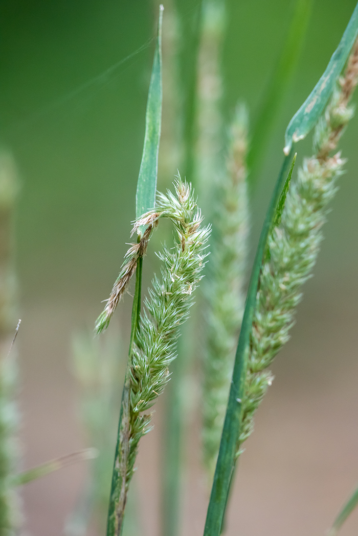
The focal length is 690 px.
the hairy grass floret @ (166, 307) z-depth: 0.102m
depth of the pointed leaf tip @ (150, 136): 0.111m
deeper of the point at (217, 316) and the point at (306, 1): the point at (217, 316)
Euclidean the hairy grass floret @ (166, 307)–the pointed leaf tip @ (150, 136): 0.028m
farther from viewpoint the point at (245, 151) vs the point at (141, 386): the point at (245, 151)
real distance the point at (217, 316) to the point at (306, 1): 0.072m
